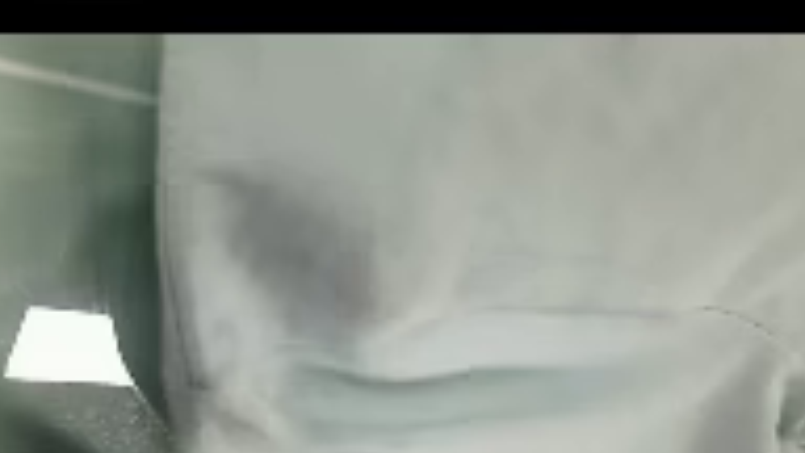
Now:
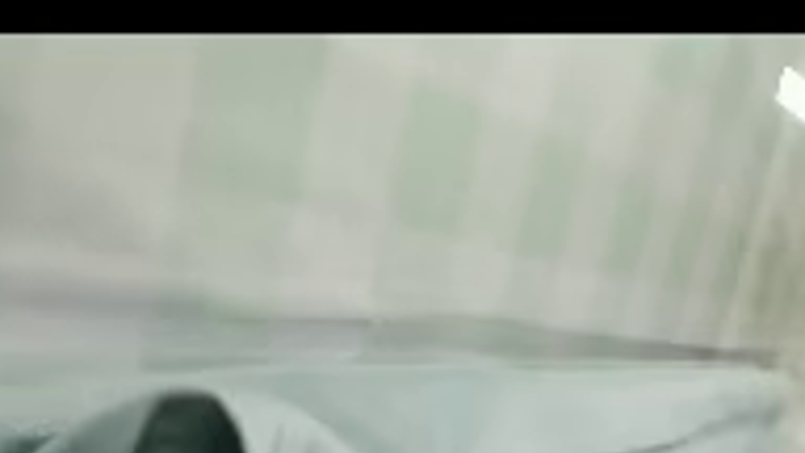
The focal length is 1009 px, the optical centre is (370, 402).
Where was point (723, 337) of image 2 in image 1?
out of view
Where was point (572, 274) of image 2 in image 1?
out of view
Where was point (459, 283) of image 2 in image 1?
out of view
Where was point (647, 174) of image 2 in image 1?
out of view
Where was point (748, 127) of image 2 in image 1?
out of view
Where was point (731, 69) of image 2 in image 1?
out of view
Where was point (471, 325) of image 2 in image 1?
out of view
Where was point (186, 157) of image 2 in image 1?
out of view
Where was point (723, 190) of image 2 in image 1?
out of view
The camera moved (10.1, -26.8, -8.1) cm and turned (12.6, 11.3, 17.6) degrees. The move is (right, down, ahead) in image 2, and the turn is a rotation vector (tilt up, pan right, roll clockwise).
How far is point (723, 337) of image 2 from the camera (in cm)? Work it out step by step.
Match in image 1: out of view, so can't triangulate
Depth ≈ 56.2 cm
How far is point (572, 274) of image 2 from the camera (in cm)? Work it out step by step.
Match in image 1: out of view, so can't triangulate
Depth ≈ 38.7 cm
